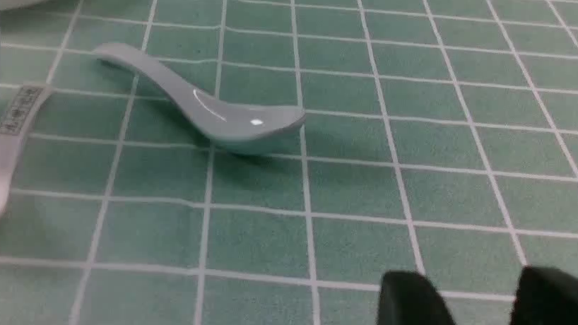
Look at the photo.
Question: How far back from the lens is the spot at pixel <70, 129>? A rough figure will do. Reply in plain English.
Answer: Seen from the camera, the spot at pixel <70, 129> lies at a depth of 33 cm.

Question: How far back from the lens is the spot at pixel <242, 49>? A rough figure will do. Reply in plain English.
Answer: Seen from the camera, the spot at pixel <242, 49> lies at a depth of 41 cm.

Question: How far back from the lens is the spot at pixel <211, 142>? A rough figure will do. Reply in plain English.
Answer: Seen from the camera, the spot at pixel <211, 142> lies at a depth of 34 cm.

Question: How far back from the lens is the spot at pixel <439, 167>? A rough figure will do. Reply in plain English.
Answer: Seen from the camera, the spot at pixel <439, 167> lies at a depth of 35 cm.

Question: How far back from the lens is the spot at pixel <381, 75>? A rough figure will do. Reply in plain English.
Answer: Seen from the camera, the spot at pixel <381, 75> lies at a depth of 41 cm.

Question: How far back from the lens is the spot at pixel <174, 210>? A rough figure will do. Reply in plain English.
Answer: Seen from the camera, the spot at pixel <174, 210> lies at a depth of 30 cm.

